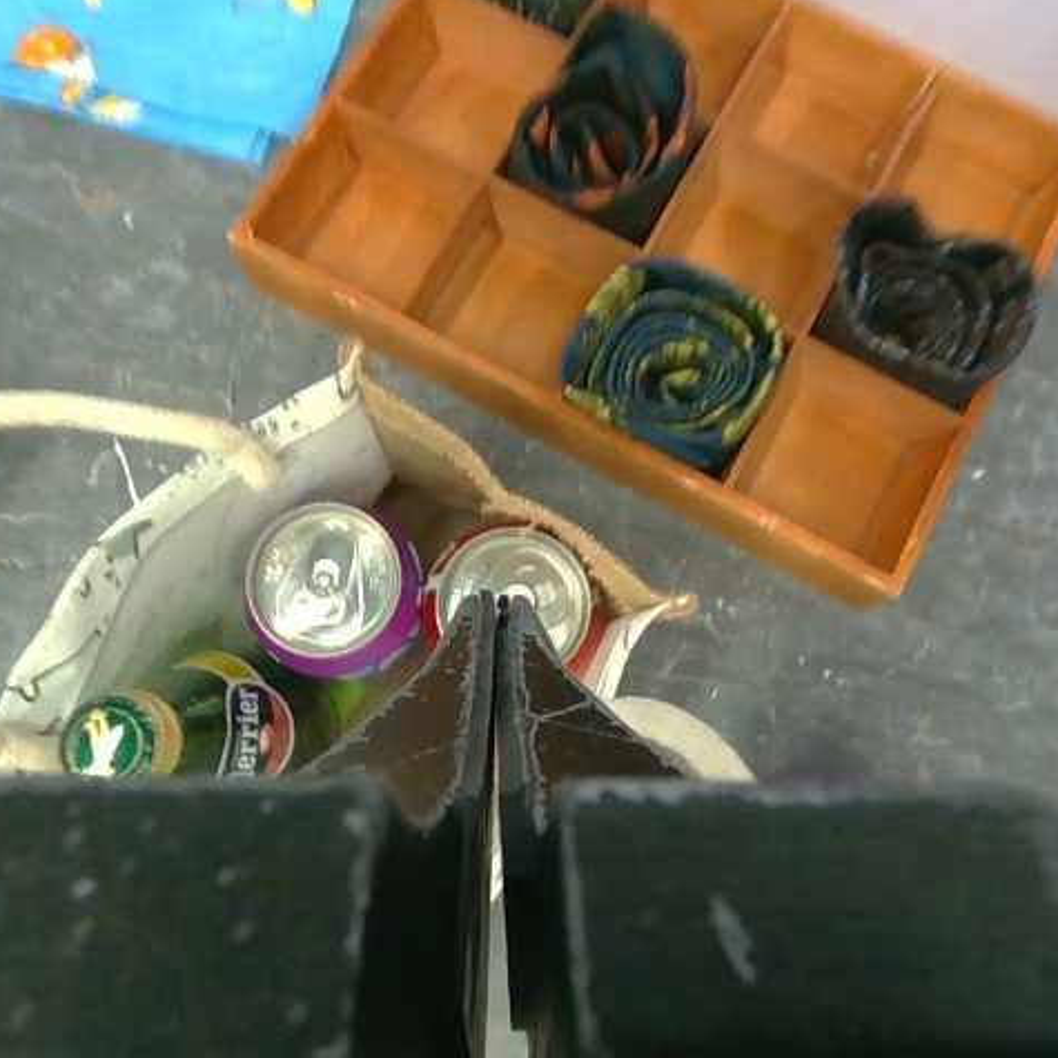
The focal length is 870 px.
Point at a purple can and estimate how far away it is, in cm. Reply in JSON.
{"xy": [330, 586], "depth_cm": 29.9}
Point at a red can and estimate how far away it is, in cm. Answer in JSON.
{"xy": [551, 573], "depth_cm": 29.8}
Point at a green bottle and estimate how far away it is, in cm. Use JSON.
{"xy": [172, 722], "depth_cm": 22.8}
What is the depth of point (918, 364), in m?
0.374
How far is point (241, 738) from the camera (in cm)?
27.0
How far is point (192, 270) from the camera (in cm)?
44.6
